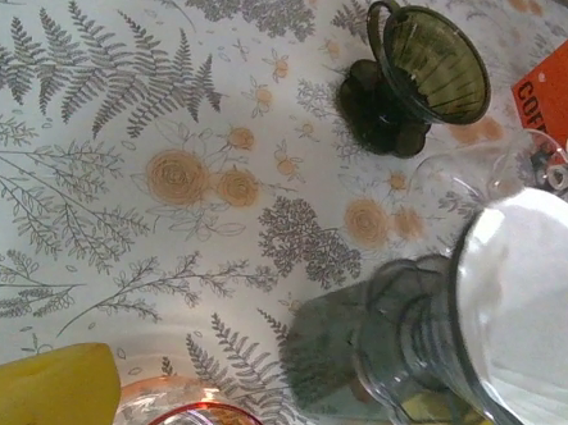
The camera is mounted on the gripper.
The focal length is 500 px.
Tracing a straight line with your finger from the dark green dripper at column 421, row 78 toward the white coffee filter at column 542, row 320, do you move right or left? Right
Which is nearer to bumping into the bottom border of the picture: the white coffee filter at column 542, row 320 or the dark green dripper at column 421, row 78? The white coffee filter
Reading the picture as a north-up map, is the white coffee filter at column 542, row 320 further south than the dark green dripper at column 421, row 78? Yes
